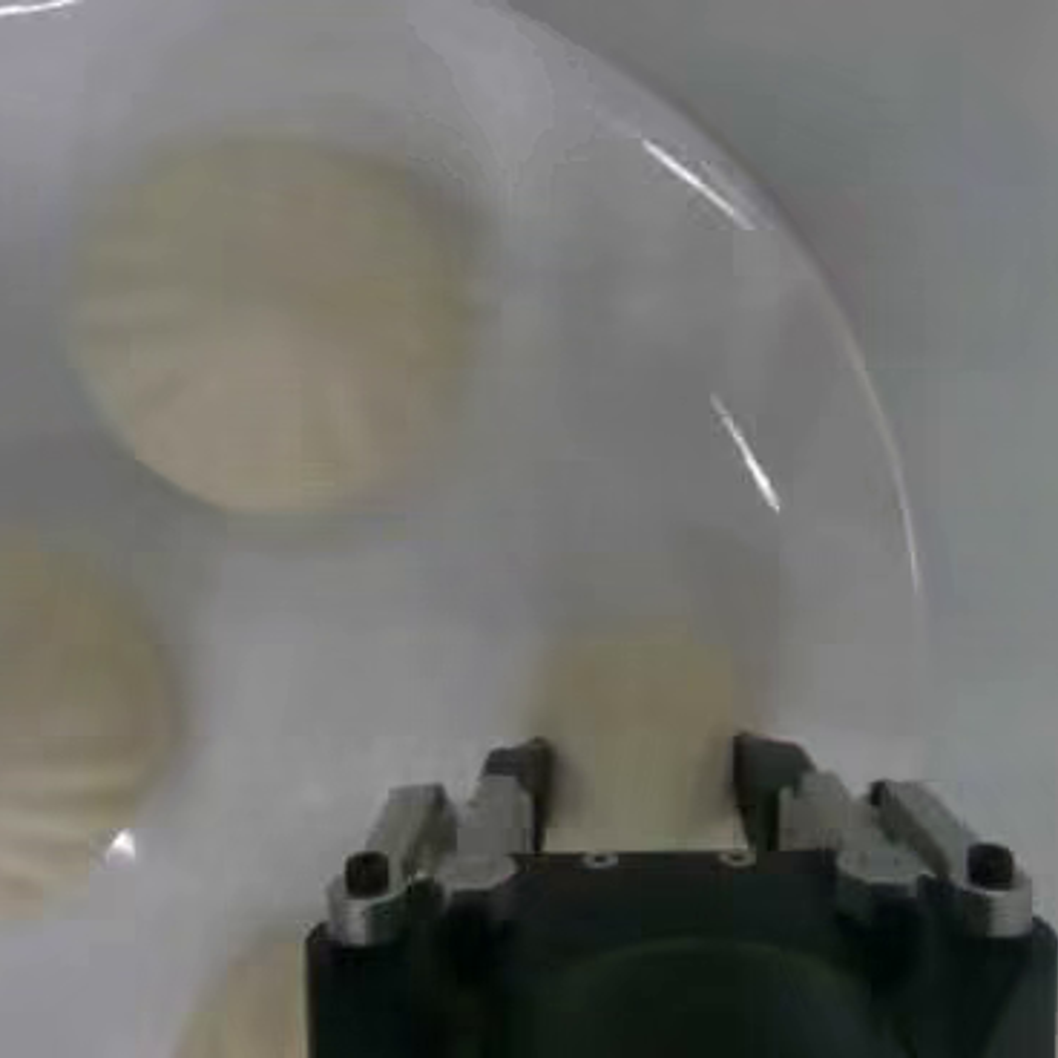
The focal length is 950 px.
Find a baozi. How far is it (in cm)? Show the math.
Position in the image: (265, 323)
Opposite edges: (76, 326), (472, 326)
Size in pixels = 472 - 76 = 396 px
Physical size ≈ 8.7 cm
Depth = focal length × physical size / size in pixels = 950 × 8.7 / 396 = 20.9 cm
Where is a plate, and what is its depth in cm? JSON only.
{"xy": [826, 432], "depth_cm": 24.1}
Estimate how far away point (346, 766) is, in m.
0.235
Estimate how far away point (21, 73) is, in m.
0.189
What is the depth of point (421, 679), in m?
0.237
